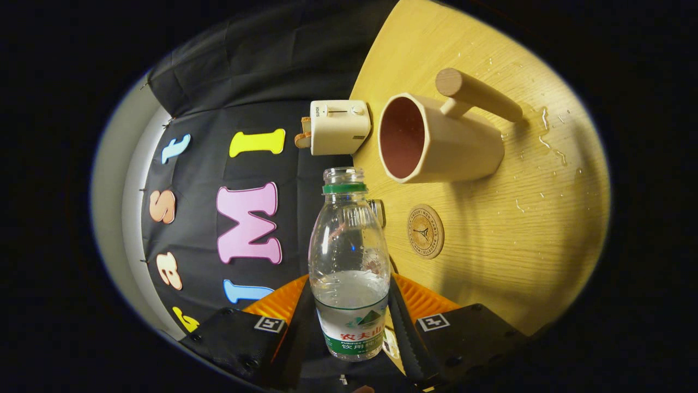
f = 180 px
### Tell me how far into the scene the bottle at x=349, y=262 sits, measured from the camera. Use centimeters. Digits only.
10.0

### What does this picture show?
A sideways fisheye view shows a gripper with a clear plastic bottle, beside a wooden table with a mug, a round coaster and a small toaster, and a black cloth with colourful letters behind.

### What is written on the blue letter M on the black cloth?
The M is pink or purple, not blue, and nothing is visibly written on it.

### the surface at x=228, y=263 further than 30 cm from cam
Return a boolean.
true

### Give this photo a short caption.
Gripper holding a bottle near a tabletop

